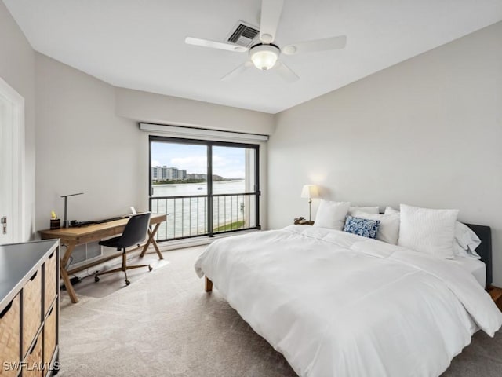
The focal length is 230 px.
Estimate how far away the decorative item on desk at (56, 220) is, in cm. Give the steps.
Edge pixels: (53, 210), (53, 229)
Actual span ≈ 21.6 cm
Apparent span = 229 − 210 = 19 px
Distance = focal length × actual span / apparent span = 230 × 21.6 / 19 = 261.5 cm
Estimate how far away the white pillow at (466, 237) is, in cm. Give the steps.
Edge pixels: (463, 223), (463, 256)
Actual span ≈ 30.7 cm
Apparent span = 256 − 223 = 33 px
Distance = focal length × actual span / apparent span = 230 × 30.7 / 33 = 214.0 cm
